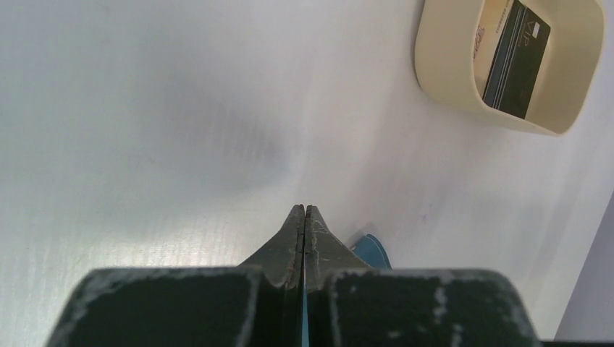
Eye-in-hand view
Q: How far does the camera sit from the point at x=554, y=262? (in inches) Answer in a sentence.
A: The point at x=554, y=262 sits about 19.2 inches away.
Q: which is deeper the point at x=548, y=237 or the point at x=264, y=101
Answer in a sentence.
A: The point at x=548, y=237 is deeper.
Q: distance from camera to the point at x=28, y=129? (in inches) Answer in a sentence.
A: The depth is 4.2 inches.
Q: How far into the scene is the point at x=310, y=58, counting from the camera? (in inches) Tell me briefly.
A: Depth: 6.3 inches.
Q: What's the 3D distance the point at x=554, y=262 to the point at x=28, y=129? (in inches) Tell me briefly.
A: About 25.1 inches, straight-line.
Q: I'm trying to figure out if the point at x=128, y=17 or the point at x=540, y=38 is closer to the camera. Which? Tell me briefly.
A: the point at x=128, y=17
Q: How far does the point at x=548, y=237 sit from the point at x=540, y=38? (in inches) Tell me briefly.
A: About 12.2 inches apart.
